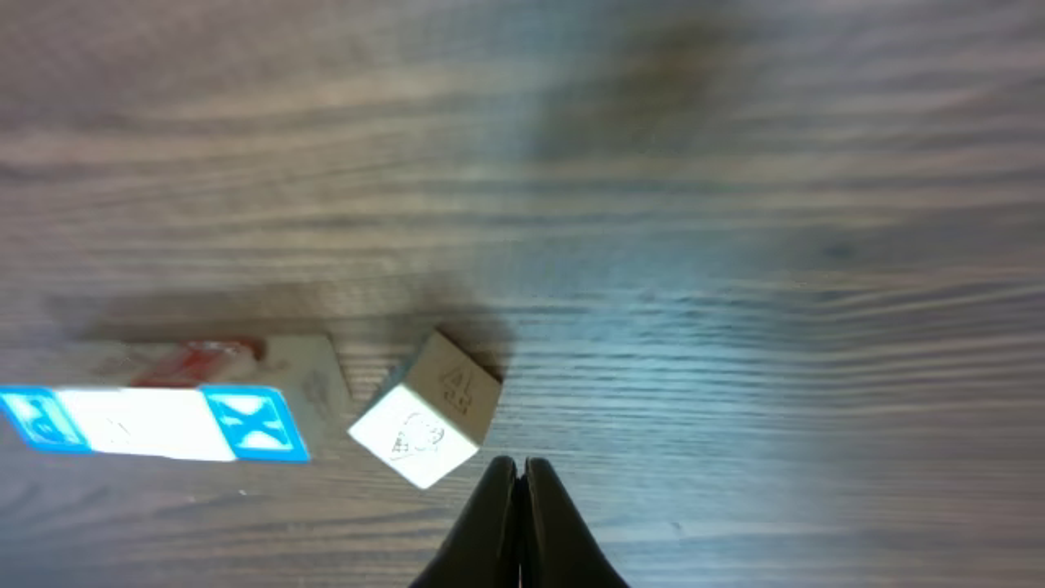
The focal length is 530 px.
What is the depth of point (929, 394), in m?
0.147
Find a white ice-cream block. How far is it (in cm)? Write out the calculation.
Location: (422, 427)
Endpoints: (392, 465), (474, 364)
Size in the image = √((474 − 392)² + (465 − 364)²) = 130 px
Real size ≈ 3.9 cm
Depth = focal length × real size / size in the image = 530 × 3.9 / 130 = 15.9 cm
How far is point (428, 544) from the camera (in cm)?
22.7
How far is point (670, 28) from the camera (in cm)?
11.9
